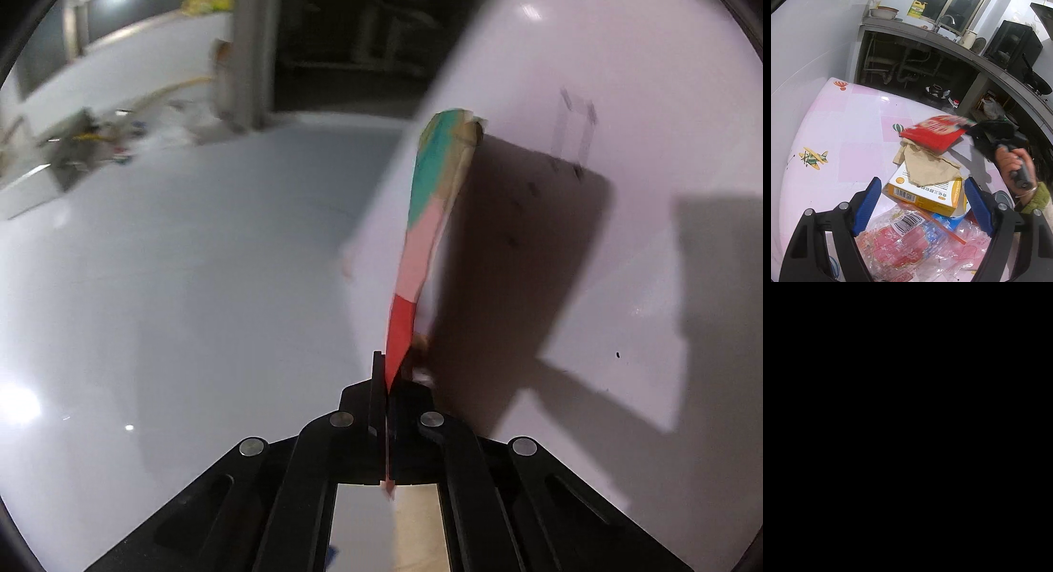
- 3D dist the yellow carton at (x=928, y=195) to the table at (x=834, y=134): 9.3 inches.
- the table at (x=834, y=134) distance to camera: 10.5 inches.
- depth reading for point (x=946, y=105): 42.9 inches.
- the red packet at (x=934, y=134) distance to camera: 12.2 inches.
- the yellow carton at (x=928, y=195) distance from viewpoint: 7.4 inches.
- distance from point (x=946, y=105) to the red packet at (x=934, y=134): 34.1 inches.
